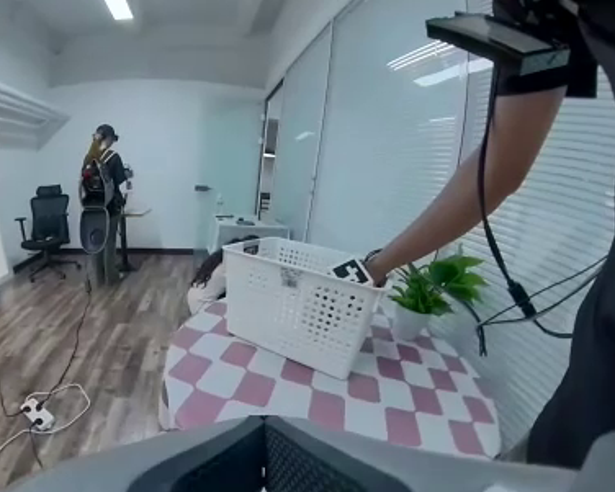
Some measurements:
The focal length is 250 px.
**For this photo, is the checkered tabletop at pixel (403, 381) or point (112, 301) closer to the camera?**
That's the checkered tabletop at pixel (403, 381).

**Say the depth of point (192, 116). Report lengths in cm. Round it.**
I'd say 321 cm.

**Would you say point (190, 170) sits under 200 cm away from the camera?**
no

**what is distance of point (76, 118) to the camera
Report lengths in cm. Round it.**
Estimated at 250 cm.

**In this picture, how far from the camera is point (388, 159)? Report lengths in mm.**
Looks like 1117 mm.

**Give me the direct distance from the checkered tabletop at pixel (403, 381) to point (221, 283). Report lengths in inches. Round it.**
Roughly 57 in in a straight line.

